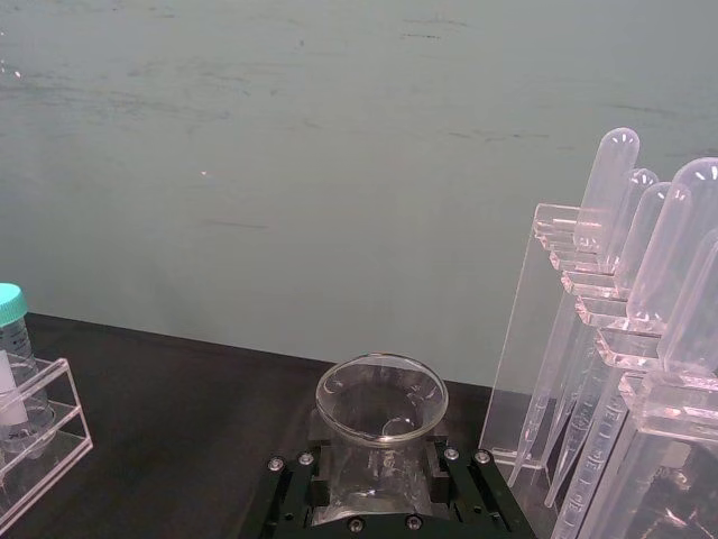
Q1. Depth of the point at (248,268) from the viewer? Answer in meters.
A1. roughly 0.808 m

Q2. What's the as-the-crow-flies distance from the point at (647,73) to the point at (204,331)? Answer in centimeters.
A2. roughly 84.8 cm

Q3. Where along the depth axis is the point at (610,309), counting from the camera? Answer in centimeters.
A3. roughly 15.1 cm

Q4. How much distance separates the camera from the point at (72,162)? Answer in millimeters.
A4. roughly 776 mm

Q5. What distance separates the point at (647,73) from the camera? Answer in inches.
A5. roughly 21.7 in

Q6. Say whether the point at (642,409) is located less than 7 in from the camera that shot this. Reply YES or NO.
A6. YES

